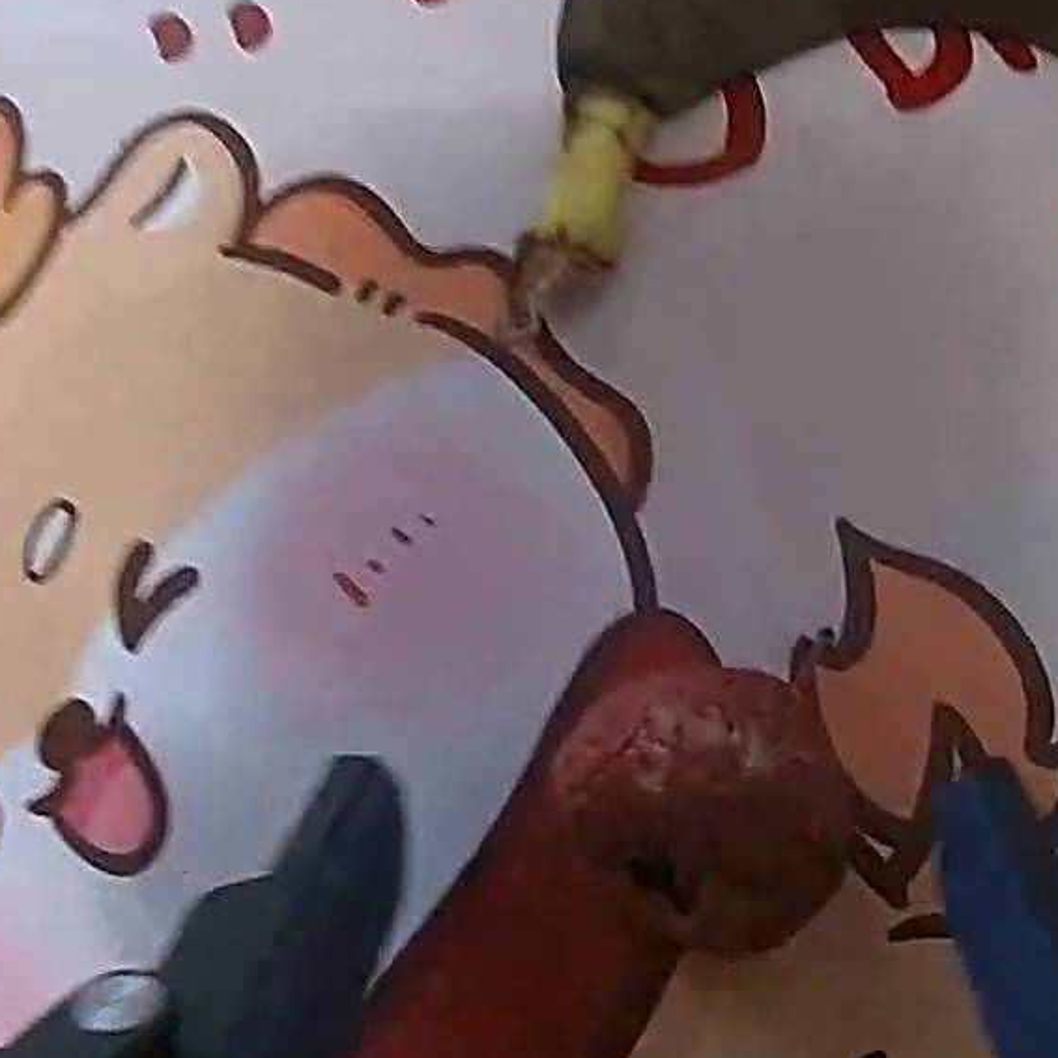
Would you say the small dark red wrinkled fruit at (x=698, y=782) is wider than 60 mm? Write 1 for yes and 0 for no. 0
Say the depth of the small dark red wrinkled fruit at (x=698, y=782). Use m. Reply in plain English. The z-distance from the camera to the small dark red wrinkled fruit at (x=698, y=782) is 0.111 m.
